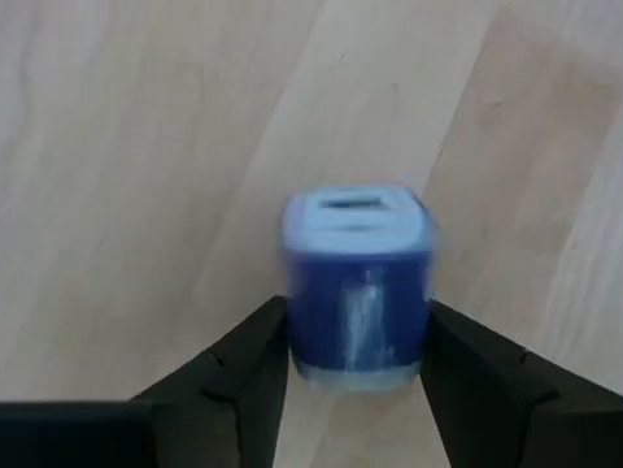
If I'm looking through this camera, how far away is the point at x=525, y=38?
Maybe 114mm.

If I'm looking through this camera, how far away is the point at x=270, y=144?
Maybe 103mm.

If I'm looking through this camera, how far away is the point at x=207, y=224?
Maybe 101mm.

If I'm looking through this camera, how far away is the point at x=152, y=382?
Maybe 100mm.

If I'm looking through this camera, how far away is the point at x=575, y=363?
Maybe 119mm.

If I'm looking through this camera, how far away is the point at x=14, y=163?
Maybe 94mm.

Checking: how far is the point at x=81, y=94 from my camera right now?
About 96mm from the camera.

Distance from the point at x=81, y=94 to the point at x=207, y=224?
About 41mm.

